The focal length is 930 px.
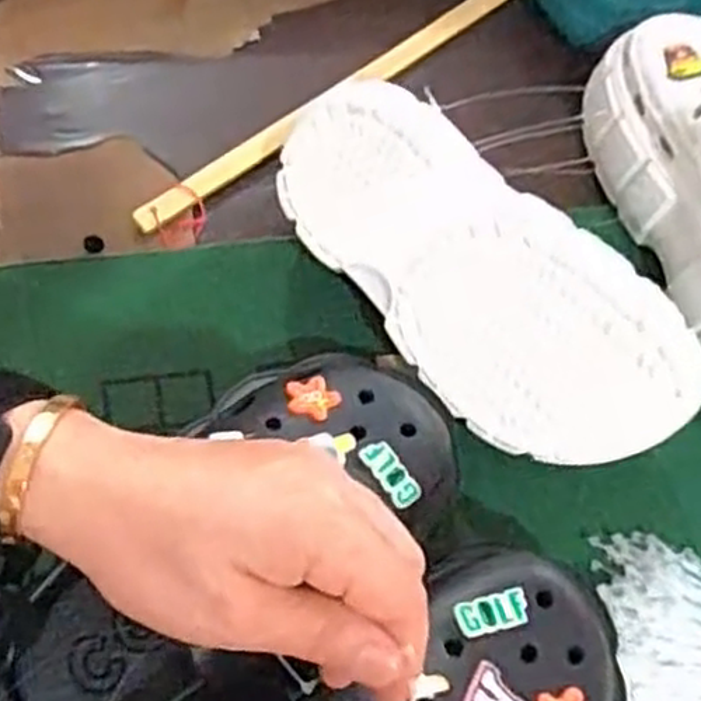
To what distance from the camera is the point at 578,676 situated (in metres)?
0.402

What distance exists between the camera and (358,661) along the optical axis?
11.38 inches

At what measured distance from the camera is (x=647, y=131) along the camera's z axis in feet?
1.890

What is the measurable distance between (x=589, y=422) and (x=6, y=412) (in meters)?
0.294

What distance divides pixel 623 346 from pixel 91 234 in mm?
286

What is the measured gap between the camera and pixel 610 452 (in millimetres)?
485

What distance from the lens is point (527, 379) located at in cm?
47.6

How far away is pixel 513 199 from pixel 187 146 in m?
0.207

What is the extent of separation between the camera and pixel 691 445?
545 mm

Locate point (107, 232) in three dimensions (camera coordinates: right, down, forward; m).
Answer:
(-0.142, -0.069, 0.525)

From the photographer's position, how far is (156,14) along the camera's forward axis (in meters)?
0.620

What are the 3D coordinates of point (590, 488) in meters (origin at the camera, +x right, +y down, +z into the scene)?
(0.119, 0.071, 0.514)

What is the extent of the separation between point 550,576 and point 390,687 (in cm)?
14.8

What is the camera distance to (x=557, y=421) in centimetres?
47.8

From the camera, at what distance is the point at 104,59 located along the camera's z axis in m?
0.593

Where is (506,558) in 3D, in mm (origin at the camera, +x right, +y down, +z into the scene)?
(64, 90, 425)
